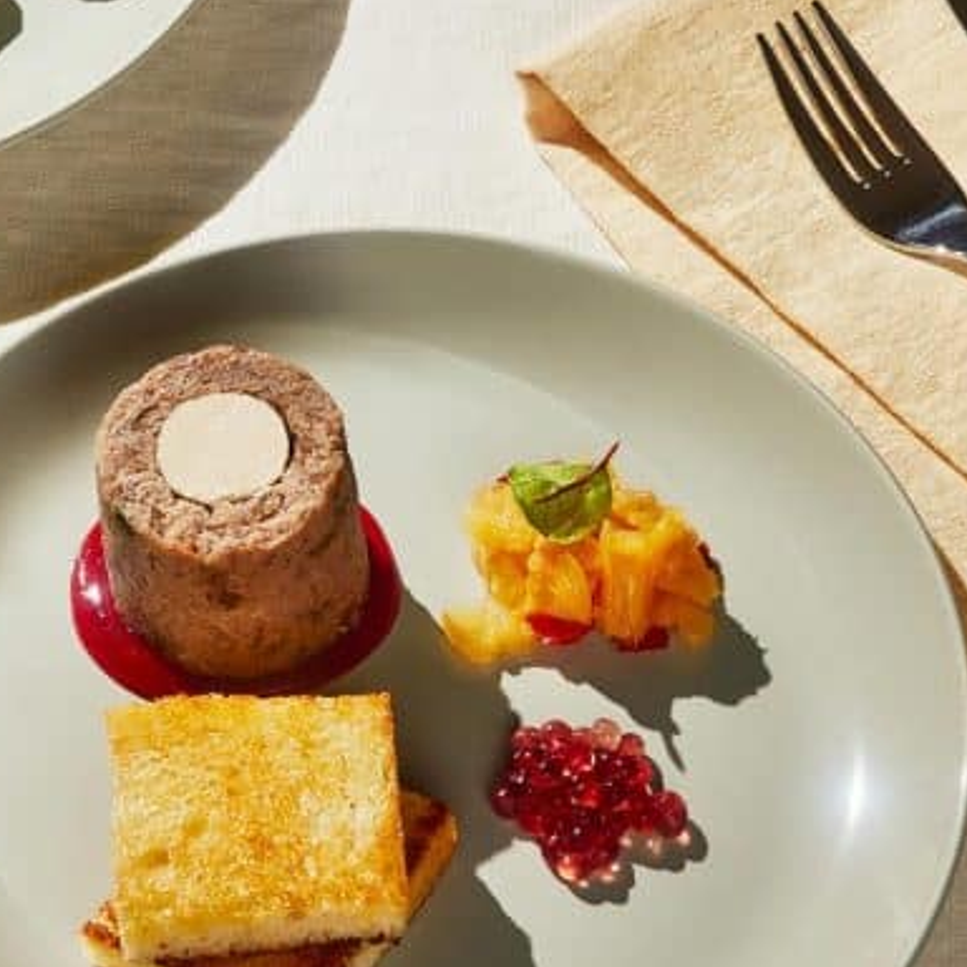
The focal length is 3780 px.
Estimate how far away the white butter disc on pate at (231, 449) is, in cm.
85.2
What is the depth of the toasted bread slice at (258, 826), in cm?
81.2
